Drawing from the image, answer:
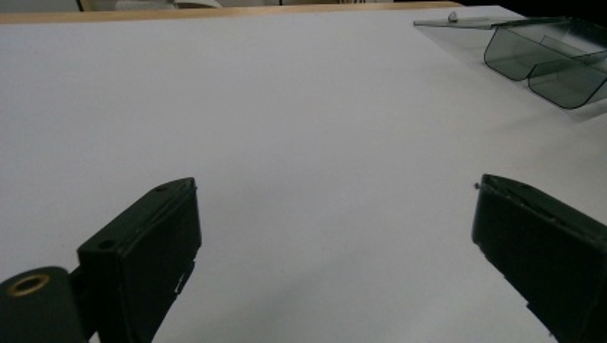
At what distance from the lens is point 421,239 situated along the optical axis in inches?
7.09

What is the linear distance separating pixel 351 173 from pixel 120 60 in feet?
0.76

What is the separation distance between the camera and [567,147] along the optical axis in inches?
10.65

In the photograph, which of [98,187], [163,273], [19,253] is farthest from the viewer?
[98,187]

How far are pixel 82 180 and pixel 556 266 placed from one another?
21.6 centimetres

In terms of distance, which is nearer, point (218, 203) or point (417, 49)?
point (218, 203)

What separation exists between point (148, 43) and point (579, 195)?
15.51 inches

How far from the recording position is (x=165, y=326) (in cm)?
13.1

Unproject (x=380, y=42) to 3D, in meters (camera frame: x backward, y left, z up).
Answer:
(-0.390, -0.096, 0.164)

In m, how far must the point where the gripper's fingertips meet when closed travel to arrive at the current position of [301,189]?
0.08

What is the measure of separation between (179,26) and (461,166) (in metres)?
0.32

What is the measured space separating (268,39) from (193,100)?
0.15m

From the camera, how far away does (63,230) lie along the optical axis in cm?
15.6

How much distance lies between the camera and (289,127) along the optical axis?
0.24 meters

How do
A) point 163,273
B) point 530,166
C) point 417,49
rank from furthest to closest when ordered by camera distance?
point 417,49
point 530,166
point 163,273

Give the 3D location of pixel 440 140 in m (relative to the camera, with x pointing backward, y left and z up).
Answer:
(-0.253, -0.111, 0.025)

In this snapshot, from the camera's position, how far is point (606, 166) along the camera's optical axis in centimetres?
25.6

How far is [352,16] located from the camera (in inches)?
17.75

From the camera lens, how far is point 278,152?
21.8 cm

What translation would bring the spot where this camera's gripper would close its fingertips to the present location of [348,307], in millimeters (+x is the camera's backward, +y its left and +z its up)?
(-33, -12, -57)

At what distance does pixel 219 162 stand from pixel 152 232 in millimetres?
142

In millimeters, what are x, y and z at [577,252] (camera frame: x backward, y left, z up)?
(-64, -57, -17)

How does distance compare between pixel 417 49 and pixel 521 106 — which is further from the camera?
pixel 417 49

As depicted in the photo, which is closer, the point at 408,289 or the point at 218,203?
the point at 408,289

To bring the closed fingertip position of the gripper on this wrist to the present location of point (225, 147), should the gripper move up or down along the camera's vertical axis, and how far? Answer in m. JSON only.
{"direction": "up", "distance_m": 0.024}

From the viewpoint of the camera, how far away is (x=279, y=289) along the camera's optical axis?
149 millimetres

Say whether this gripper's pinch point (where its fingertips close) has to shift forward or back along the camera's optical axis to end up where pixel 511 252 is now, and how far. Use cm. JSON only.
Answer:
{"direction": "back", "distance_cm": 3.3}
